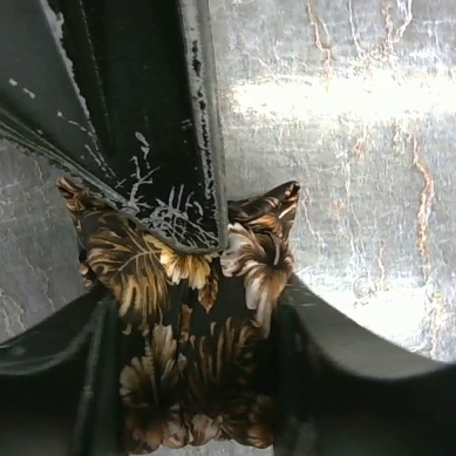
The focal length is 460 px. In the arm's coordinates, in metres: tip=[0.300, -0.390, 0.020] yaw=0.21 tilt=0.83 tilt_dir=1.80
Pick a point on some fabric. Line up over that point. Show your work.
Fabric: pixel (195, 312)
Where the gripper would land: (203, 265)
Offset right in the picture ≈ -0.001 m
Offset up in the picture ≈ -0.004 m
Picture right, in the arm's axes = (cos(yaw), sin(yaw)) = (cos(0.21), sin(0.21)) = (0.978, 0.208)
Picture up, in the arm's axes = (-sin(yaw), cos(yaw)) = (-0.208, 0.978)
Move = offset right × picture right + offset up × picture up = -0.001 × (0.978, 0.208) + (-0.004) × (-0.208, 0.978) = (0.000, -0.004) m
New position = tip + move = (0.300, -0.390) + (0.000, -0.004) = (0.300, -0.394) m
Length of the move = √(0.000² + (-0.004)²) = 0.004 m
Lined up before the move (within 0.02 m)? 0.004 < 0.02, so yes
